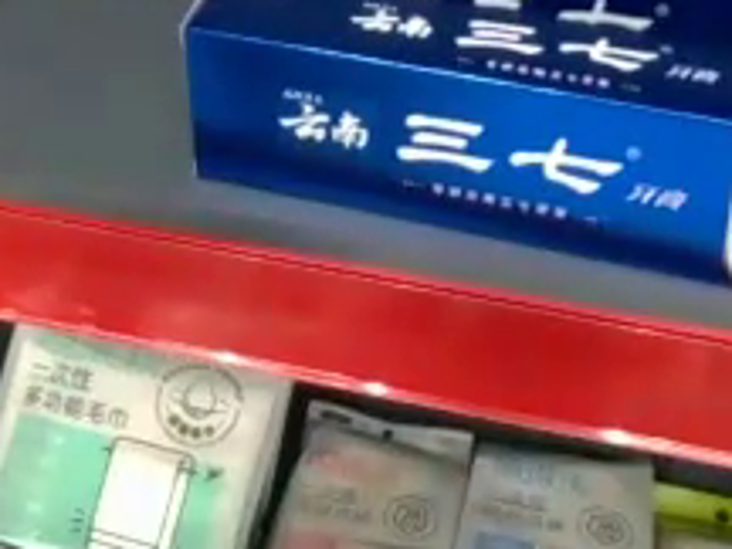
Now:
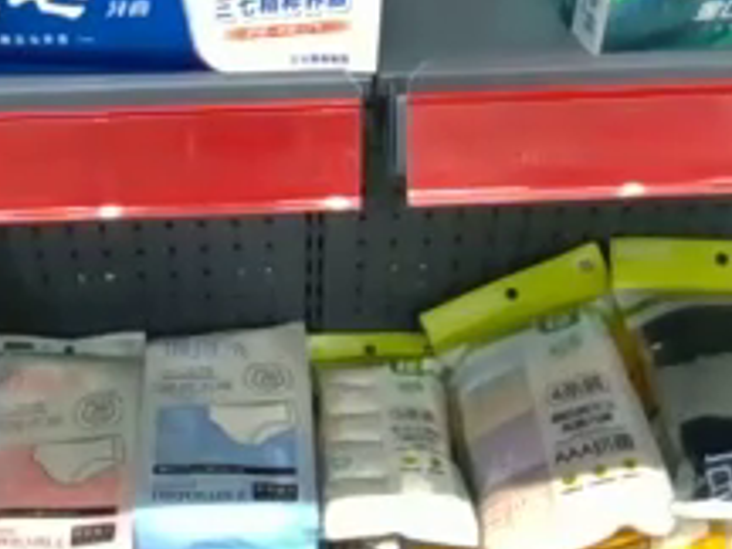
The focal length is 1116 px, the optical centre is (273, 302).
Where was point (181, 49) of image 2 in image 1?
[708, 253]
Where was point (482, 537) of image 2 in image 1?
out of view
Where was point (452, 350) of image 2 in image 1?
out of view
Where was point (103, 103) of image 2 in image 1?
[592, 300]
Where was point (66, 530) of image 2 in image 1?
out of view
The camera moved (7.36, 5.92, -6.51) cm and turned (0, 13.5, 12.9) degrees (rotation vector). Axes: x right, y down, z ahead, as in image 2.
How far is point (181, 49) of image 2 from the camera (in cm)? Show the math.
Same point in image 1: (708, 253)
Lens distortion: small
With the camera's turn undone = (708, 253) rotated by (0, -13.5, -12.9) degrees = (408, 194)
Shift in x = 408 - 181 = 227 px
Pixels from centre = 408 - 273 = 135 px
Depth = (focal length · move right - pixels from centre · move ahead) / shift = (1116 · 7.36 - 135 · (-6.51)) / 227 = (8213.76 - (-878.85)) / 227 = 9092.61 / 227 = 40.1 cm
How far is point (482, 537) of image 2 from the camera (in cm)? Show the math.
Same point in image 1: out of view, so can't triangulate
Depth ≈ 75.9 cm
